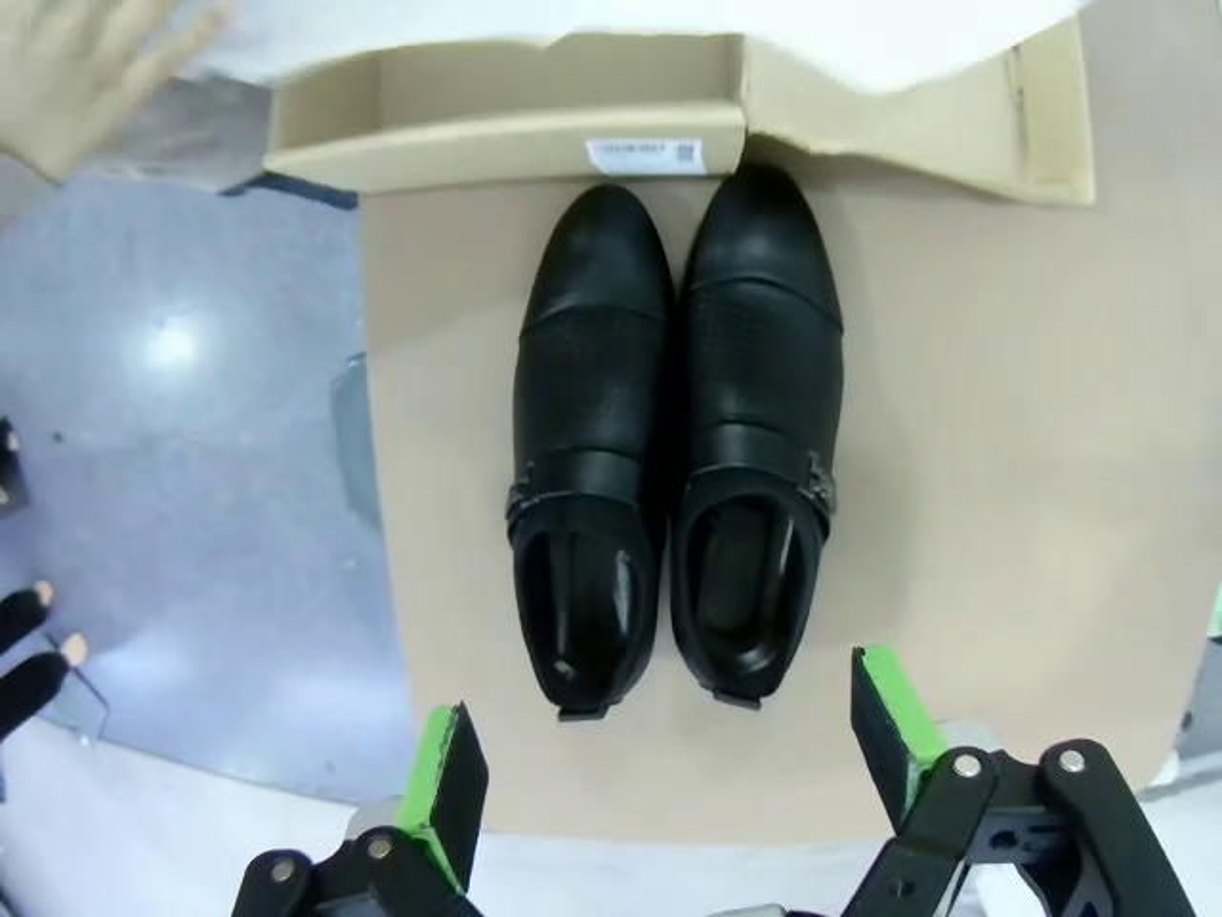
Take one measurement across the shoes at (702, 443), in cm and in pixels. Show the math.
Real span: about 16.2 cm
Edges: (514, 435), (832, 450)
Span in the image = sqrt((832 - 514)^2 + (450 - 435)^2) = 318 px
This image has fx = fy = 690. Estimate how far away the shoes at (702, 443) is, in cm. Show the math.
Depth = focal length * real span / span in the image = 690 * 16.2 / 318 = 35.2 cm
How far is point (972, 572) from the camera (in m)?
0.394
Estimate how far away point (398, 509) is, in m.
0.421
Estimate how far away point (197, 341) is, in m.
1.338
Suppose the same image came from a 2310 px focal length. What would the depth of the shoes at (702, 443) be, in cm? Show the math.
Depth = focal length * real span / span in the image = 2310 * 16.2 / 318 = 117.7 cm
